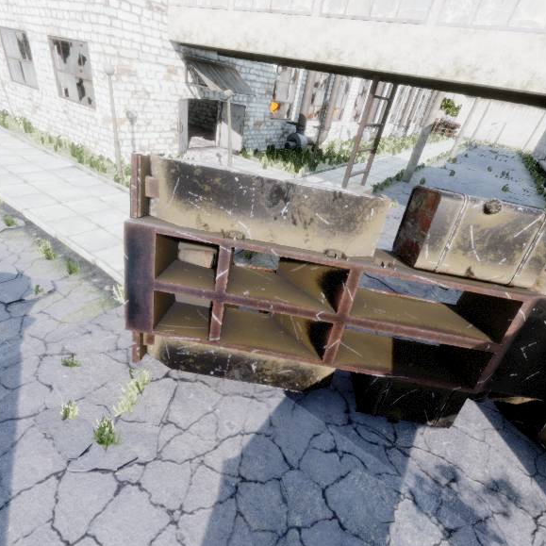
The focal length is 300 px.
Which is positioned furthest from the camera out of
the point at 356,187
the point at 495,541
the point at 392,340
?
the point at 356,187

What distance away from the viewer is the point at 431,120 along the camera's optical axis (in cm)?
1720

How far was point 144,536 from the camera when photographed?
109 inches

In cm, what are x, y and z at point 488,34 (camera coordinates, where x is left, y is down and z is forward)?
(-488, -538, 718)

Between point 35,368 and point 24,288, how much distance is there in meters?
1.97

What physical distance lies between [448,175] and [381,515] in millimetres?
25841

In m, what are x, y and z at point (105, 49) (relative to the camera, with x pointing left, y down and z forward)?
(5.75, -7.62, 10.46)

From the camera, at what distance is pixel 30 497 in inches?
113

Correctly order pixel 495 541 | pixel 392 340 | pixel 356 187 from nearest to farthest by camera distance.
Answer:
pixel 495 541
pixel 392 340
pixel 356 187

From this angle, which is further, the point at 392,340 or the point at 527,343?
the point at 392,340

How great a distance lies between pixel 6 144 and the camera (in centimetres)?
1216

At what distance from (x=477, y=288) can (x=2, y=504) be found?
5.33m

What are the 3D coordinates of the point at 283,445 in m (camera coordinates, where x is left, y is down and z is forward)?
(-0.13, 2.20, 3.76)

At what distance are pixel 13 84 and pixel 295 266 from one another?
19.2 m

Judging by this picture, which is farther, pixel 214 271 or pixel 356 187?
pixel 356 187

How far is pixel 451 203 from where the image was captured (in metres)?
3.26

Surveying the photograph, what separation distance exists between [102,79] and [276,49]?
645 centimetres

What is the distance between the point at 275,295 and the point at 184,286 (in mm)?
1101

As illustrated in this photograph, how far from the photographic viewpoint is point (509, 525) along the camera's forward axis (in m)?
3.45

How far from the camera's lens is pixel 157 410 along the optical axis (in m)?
3.82

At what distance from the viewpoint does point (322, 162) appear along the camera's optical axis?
19890mm

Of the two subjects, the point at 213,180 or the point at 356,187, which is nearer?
the point at 213,180

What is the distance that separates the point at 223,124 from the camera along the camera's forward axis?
16097mm
